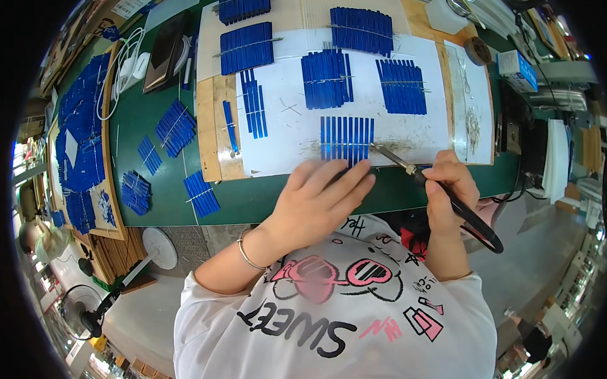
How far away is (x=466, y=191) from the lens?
15.2 cm

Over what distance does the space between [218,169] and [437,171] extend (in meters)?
0.269

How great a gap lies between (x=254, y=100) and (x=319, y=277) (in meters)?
0.236

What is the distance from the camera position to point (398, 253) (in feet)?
0.995

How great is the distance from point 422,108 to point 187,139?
354 millimetres

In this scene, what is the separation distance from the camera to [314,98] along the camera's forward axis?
0.742 ft

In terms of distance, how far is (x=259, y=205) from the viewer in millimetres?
289

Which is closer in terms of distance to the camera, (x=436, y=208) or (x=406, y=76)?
(x=436, y=208)

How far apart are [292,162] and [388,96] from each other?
15.3 centimetres

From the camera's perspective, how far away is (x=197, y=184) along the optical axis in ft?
0.955

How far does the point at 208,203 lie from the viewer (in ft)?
0.977

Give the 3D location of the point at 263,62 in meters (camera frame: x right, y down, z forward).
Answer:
(-0.053, -0.158, 0.208)

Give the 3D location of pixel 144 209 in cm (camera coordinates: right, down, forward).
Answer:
(-31.7, 3.7, 29.8)

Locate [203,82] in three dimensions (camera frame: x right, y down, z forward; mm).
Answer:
(-145, -153, 227)

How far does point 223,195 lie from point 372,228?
288 mm

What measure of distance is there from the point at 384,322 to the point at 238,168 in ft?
0.870

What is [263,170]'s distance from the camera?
0.839 feet

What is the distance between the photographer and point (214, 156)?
25.5cm

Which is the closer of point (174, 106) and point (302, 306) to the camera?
point (302, 306)

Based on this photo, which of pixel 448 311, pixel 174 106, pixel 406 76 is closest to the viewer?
pixel 448 311

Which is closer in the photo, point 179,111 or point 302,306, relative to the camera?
point 302,306

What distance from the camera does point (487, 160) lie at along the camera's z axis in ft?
0.769

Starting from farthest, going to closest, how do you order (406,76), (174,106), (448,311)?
(174,106), (406,76), (448,311)
